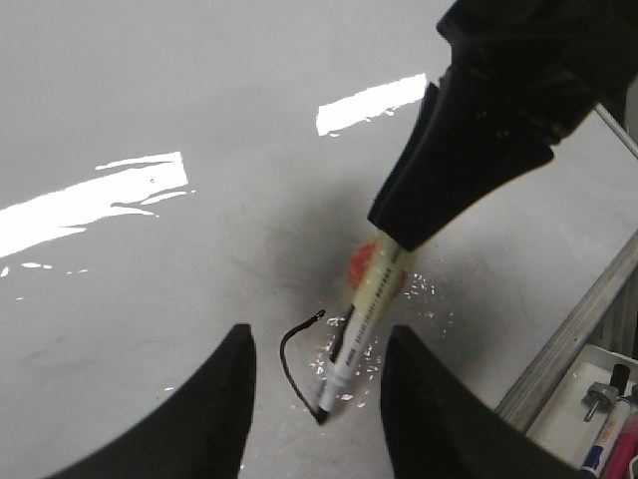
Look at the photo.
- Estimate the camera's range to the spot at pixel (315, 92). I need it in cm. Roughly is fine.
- 36 cm
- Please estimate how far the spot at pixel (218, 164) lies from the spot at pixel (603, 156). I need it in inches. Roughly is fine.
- 18 in
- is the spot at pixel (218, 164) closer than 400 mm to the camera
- yes
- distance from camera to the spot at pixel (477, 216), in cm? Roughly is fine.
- 38 cm
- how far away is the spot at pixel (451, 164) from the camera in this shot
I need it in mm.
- 204 mm
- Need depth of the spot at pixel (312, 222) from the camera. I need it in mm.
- 298 mm
